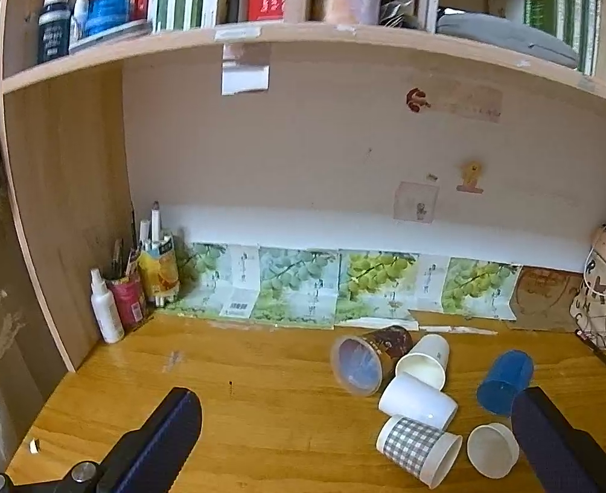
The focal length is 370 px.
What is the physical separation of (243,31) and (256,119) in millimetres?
324

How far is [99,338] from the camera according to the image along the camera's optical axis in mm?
582

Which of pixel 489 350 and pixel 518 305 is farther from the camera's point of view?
pixel 518 305

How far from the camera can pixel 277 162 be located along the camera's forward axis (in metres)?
0.630

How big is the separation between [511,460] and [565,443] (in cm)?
35.9

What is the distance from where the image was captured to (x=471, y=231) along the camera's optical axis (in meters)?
0.631

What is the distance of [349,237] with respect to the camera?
0.670 metres

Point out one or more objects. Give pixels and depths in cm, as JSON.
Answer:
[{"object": "checked cup", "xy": [416, 449], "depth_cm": 34.1}, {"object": "pen pot", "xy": [134, 291], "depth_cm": 60.7}]

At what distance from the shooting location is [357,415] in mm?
454

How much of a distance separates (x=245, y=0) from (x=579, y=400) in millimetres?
752

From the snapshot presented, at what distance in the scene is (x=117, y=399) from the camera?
18.29 inches

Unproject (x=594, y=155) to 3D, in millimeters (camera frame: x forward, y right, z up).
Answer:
(524, 535, 190)

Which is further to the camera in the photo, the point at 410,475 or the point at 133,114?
the point at 133,114

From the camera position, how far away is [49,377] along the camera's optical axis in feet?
1.638

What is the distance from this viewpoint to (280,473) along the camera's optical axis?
372 mm

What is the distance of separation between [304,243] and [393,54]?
0.369 metres

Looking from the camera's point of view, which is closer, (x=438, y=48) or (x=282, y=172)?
(x=438, y=48)

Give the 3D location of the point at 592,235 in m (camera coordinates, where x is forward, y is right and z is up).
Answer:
(0.587, 0.583, 0.039)
